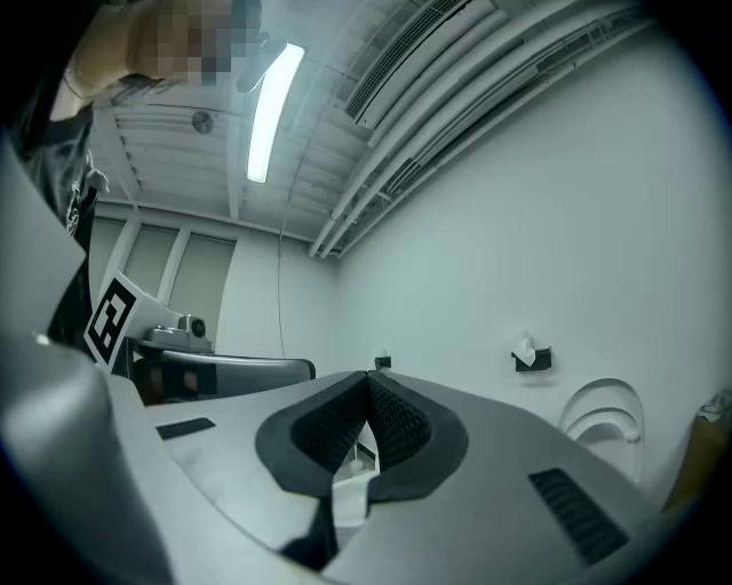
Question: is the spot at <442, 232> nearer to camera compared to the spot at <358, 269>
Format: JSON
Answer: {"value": true}

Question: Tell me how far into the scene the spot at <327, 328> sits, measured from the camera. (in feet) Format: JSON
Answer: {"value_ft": 7.8}

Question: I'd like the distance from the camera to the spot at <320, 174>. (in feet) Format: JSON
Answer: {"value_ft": 5.5}

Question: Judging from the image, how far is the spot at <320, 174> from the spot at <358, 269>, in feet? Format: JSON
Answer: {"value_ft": 4.0}

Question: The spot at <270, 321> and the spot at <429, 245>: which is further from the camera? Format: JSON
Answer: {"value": "spot at <270, 321>"}

